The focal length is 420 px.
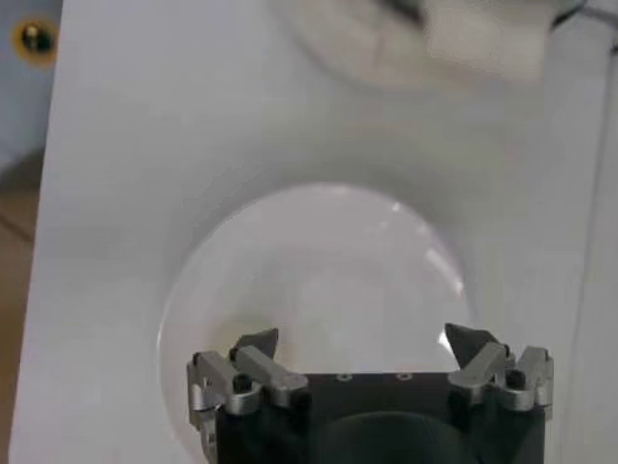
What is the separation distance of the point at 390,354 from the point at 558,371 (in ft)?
0.771

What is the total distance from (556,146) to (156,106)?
0.441m

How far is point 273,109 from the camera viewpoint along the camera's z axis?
0.405 meters

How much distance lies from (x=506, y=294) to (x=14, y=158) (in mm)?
916

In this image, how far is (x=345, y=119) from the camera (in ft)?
1.377

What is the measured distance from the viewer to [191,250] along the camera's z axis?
1.288 feet

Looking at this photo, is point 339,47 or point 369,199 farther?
point 369,199

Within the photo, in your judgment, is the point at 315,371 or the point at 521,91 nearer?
the point at 315,371

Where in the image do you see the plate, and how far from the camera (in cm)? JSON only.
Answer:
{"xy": [317, 265], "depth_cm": 41.2}

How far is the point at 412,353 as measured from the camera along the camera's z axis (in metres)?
0.435

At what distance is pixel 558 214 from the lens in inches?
18.72

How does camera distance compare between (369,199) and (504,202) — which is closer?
(369,199)

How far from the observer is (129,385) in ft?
1.259

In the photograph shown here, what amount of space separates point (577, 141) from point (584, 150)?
0.016 meters

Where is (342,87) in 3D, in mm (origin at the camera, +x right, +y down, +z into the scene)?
(35, -145, 419)

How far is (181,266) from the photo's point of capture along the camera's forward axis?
0.391 metres

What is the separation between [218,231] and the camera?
0.373 m

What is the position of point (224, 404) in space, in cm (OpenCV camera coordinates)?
(-3.0, 6.2, 15.2)
